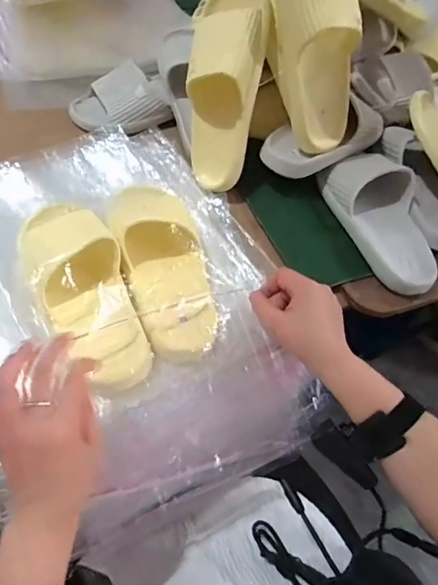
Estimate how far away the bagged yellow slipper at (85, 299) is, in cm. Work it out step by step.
Edges: (44, 208), (131, 387)
Actual span across the view ≈ 21.6 cm
Span in the image = sqrt((131 - 44)^2 + (387 - 208)^2) = 199 px
Focal length ≈ 460 px
Depth = focal length * actual span / span in the image = 460 * 21.6 / 199 = 49.9 cm
